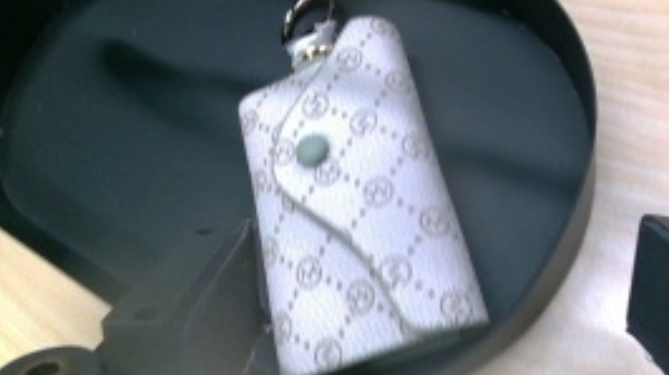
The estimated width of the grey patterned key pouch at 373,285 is 5.9 cm.
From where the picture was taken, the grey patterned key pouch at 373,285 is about 14.9 cm away.
